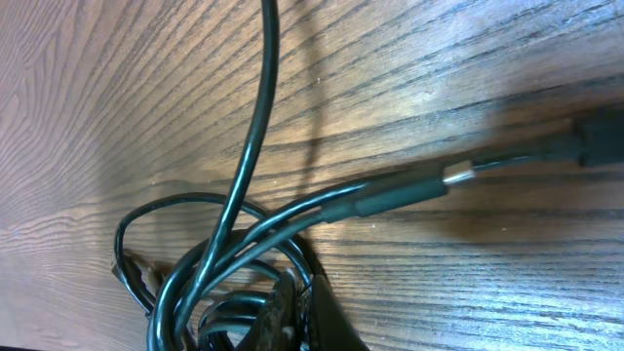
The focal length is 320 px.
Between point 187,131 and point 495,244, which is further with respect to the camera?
point 187,131

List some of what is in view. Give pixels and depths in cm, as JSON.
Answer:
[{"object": "plug", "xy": [458, 175], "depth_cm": 9.2}]

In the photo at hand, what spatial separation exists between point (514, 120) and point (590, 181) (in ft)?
0.075

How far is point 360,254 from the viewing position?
4.79 inches

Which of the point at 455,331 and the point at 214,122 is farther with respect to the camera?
the point at 214,122

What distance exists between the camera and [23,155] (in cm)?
34.1

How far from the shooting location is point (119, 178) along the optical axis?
0.731 ft

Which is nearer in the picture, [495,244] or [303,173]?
[495,244]

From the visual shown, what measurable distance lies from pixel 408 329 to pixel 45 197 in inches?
15.17

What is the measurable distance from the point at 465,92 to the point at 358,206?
48mm

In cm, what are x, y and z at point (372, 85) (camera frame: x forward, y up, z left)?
(10.3, 2.9, -2.1)

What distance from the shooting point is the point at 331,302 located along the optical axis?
2.88 inches

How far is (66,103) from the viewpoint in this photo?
0.804 feet

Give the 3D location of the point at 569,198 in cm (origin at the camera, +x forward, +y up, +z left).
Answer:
(8.1, -0.6, -6.7)

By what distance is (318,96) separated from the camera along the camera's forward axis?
0.380 ft

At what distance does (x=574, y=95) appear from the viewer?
7.6cm

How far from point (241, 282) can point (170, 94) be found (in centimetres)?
10.7

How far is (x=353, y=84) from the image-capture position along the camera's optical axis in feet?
0.352
